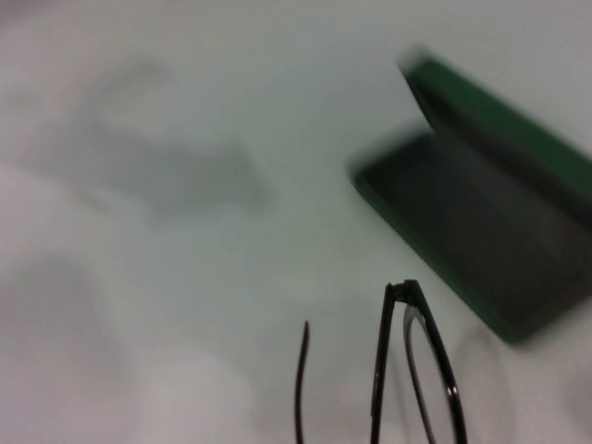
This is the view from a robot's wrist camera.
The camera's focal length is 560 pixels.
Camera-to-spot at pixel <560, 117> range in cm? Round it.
37 cm
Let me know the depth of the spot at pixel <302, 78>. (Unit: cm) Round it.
43 cm
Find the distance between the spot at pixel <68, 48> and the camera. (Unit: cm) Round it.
52 cm
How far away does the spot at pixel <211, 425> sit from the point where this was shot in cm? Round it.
29 cm
